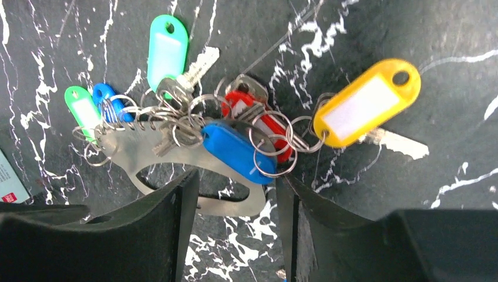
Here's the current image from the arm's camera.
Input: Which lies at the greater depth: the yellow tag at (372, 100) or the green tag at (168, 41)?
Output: the green tag
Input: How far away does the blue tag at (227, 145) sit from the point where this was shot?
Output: 14.2 centimeters
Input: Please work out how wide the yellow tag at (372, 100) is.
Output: 2.1 centimeters
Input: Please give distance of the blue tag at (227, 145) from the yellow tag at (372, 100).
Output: 7.6 centimeters
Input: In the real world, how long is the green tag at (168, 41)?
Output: 3.3 centimeters
